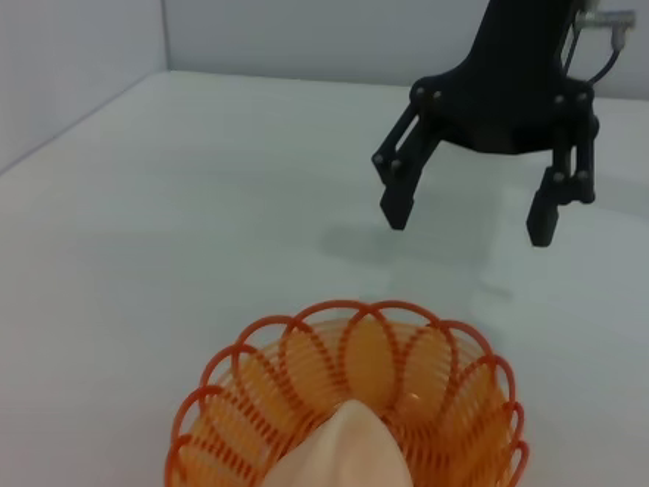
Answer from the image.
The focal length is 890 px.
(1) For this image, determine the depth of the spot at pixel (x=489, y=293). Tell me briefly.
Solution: It's about 56.2 cm away.
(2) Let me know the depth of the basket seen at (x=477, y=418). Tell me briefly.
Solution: Estimated at 41.0 cm.
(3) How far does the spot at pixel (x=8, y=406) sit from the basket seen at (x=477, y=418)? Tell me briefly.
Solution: Just about 23.9 cm.
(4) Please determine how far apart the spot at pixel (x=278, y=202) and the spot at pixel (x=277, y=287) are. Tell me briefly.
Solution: It's about 12.5 cm.
